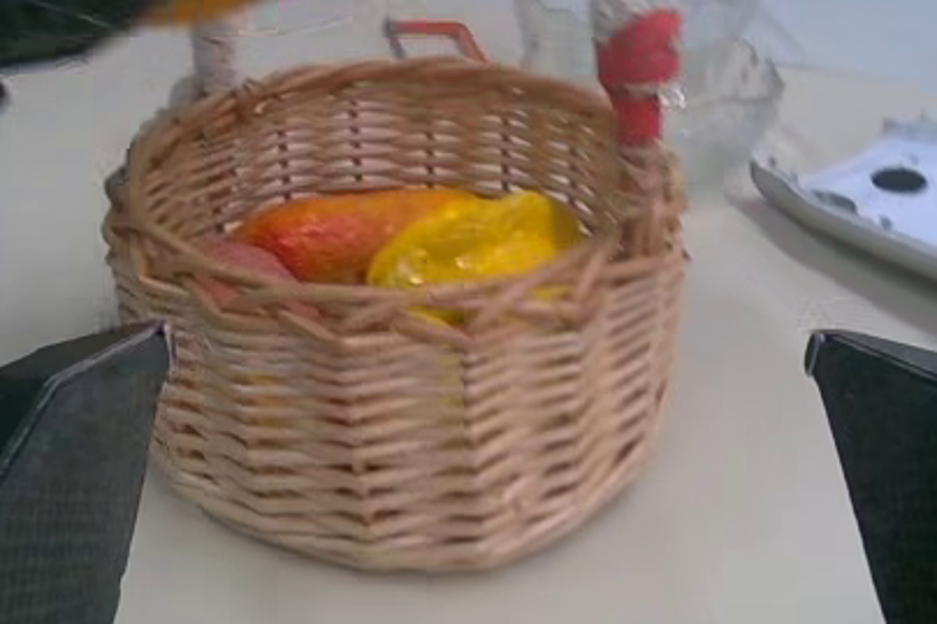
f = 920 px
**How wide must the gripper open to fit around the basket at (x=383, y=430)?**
Just about 0.165 m.

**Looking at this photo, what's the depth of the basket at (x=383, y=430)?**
It's 0.248 m away.

